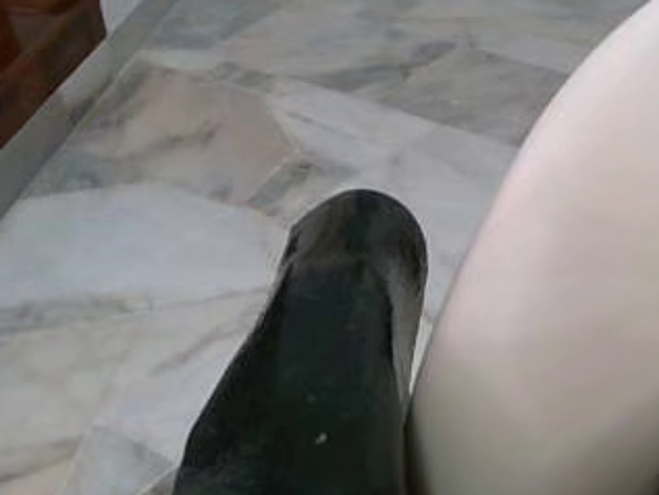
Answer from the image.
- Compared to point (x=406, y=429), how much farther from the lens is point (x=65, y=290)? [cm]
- Roughly 109.8 centimeters
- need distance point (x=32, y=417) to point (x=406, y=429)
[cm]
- Roughly 101.3 centimeters
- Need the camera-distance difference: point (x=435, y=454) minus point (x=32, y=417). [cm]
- Roughly -93.8 centimeters
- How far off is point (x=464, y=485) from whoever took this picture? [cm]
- Roughly 6.1 centimeters
